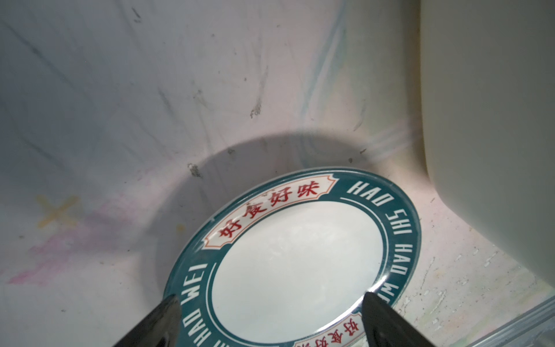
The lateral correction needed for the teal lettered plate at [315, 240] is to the right.
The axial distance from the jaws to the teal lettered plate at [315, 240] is 1.7 inches.
